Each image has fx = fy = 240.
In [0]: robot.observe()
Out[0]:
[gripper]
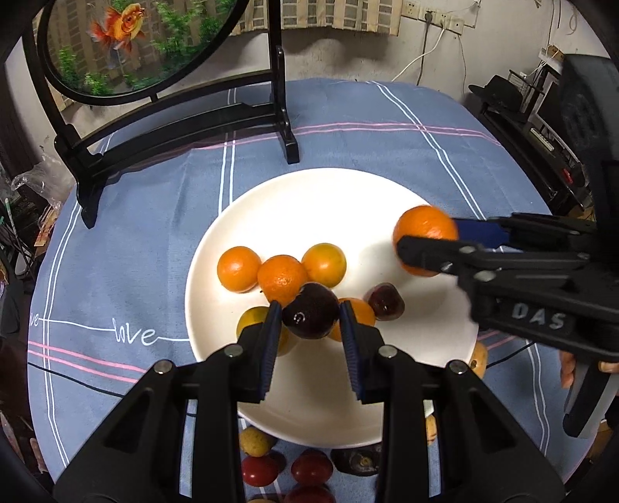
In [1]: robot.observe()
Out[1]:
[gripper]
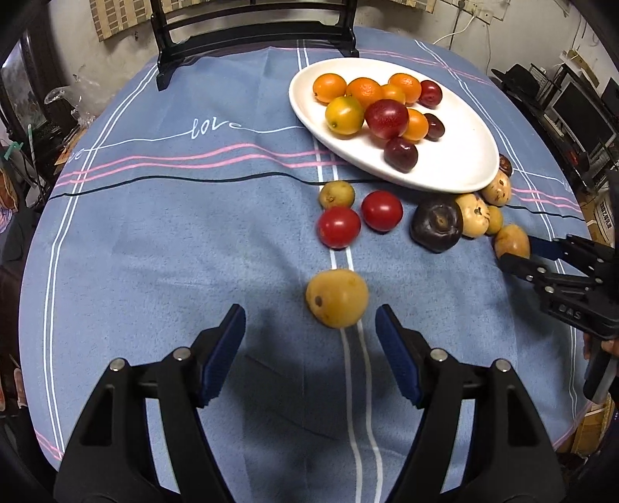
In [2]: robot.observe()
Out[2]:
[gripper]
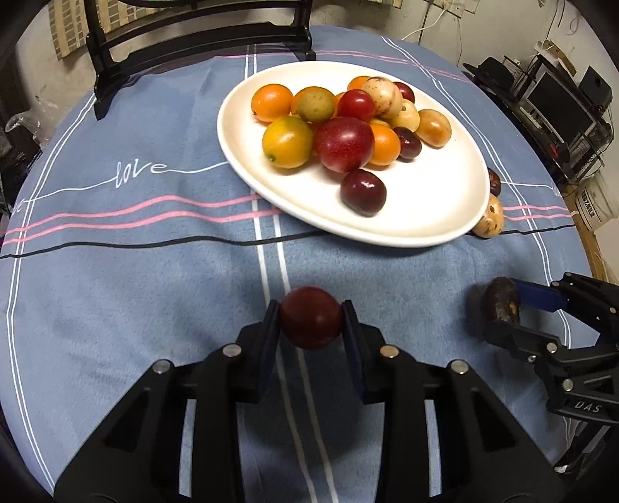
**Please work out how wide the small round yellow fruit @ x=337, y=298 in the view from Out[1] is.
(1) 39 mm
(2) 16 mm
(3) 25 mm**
(1)

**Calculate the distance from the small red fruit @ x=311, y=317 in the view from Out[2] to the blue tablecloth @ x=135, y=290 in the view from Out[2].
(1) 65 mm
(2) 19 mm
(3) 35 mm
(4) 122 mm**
(4)

